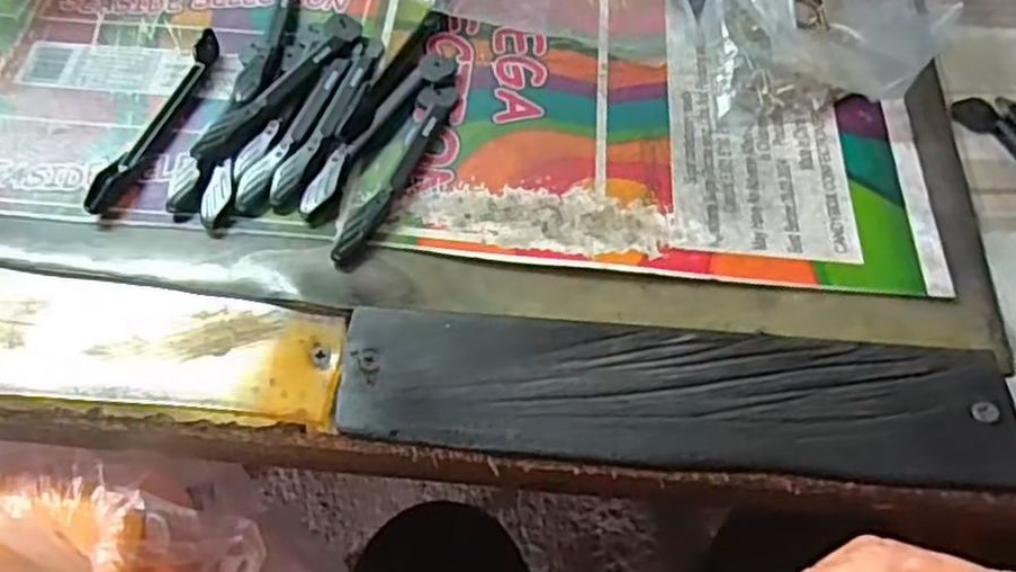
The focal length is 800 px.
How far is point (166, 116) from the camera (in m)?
0.35
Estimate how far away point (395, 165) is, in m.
0.34
